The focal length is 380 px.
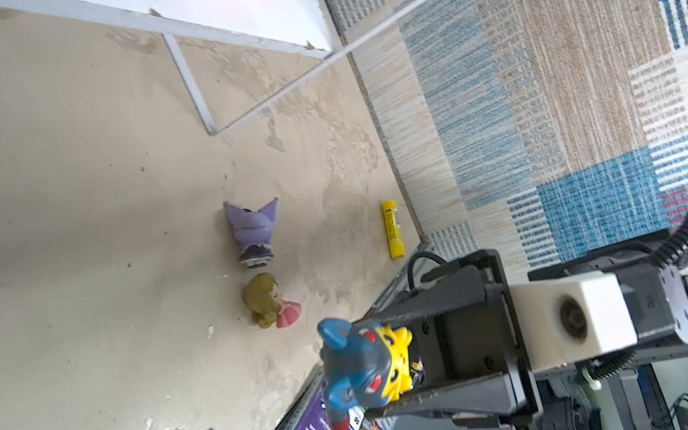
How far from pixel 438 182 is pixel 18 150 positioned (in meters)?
0.652

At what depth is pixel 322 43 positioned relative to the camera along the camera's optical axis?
12.82 inches

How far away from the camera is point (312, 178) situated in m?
0.546

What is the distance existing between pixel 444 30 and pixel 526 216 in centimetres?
36.8

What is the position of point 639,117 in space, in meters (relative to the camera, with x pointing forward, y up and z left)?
(0.588, 0.156, -0.501)

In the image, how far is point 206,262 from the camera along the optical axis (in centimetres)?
37.1

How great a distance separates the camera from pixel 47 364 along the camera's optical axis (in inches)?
10.20

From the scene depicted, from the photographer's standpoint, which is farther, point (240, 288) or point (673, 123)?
point (673, 123)

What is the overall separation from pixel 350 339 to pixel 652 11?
0.709 m

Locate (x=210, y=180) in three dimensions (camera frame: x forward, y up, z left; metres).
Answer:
(0.405, 0.030, 0.128)

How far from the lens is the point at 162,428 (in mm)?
294

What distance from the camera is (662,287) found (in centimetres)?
15.2

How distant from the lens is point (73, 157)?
31.5cm

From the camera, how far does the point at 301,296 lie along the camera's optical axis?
45.4 cm

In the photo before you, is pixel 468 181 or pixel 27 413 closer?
pixel 27 413

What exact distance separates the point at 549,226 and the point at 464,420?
0.574 m

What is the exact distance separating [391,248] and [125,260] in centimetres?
42.3

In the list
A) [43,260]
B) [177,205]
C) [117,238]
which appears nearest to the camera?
[43,260]

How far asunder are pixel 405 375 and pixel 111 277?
23.4cm

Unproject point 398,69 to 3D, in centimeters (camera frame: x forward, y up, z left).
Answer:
(78.1, 27.1, -11.5)

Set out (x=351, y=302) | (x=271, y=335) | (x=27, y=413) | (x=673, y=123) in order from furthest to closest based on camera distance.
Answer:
1. (x=673, y=123)
2. (x=351, y=302)
3. (x=271, y=335)
4. (x=27, y=413)

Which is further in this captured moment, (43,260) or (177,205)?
(177,205)

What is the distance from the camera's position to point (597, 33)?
0.595m
